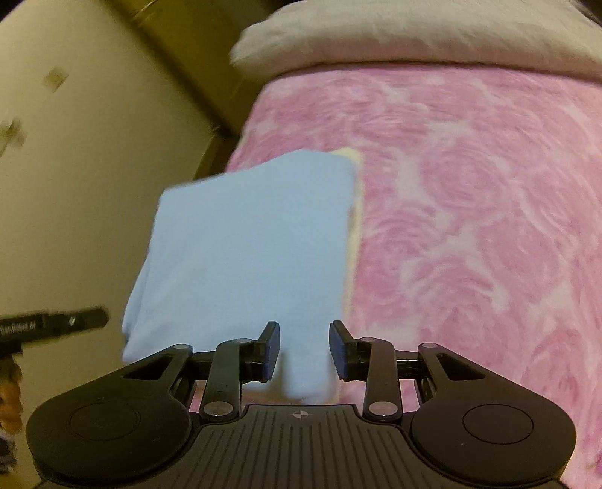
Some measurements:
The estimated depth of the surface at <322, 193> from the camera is 0.28 m.
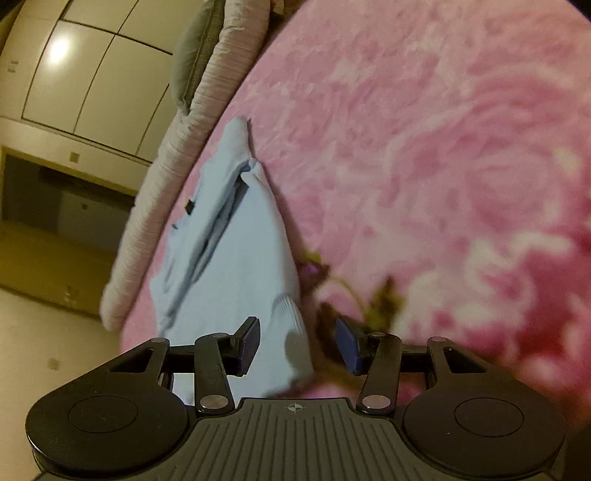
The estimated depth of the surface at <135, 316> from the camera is 0.83 m.
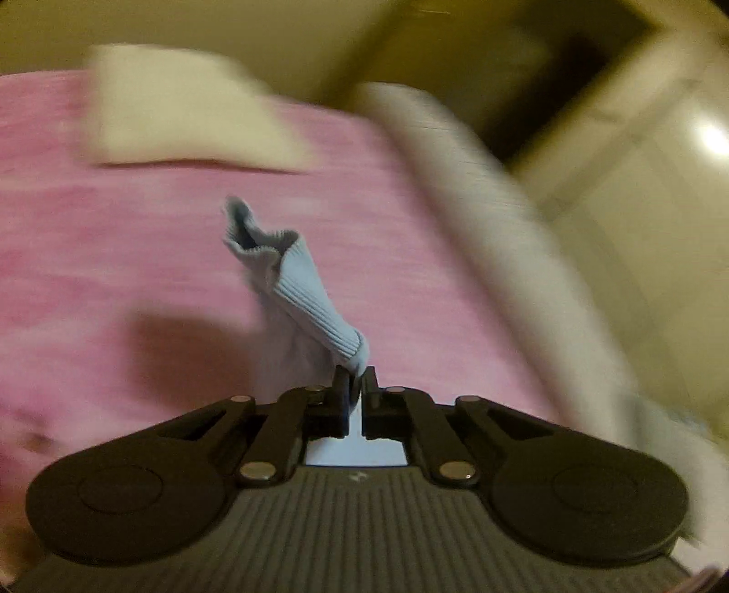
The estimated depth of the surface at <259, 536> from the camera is 0.04 m.
